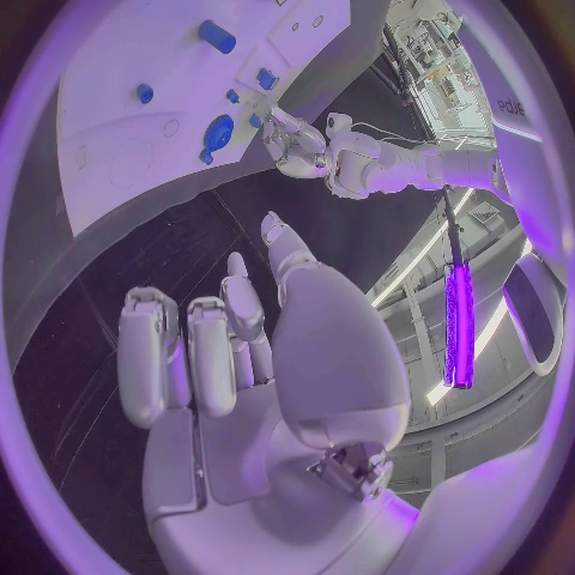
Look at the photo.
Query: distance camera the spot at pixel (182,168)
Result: I'd say 22 centimeters.
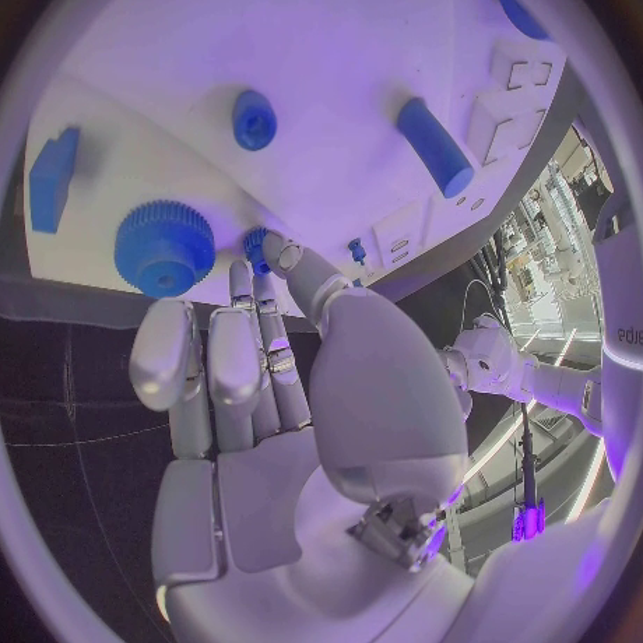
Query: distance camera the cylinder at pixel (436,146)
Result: I'd say 6 centimeters.
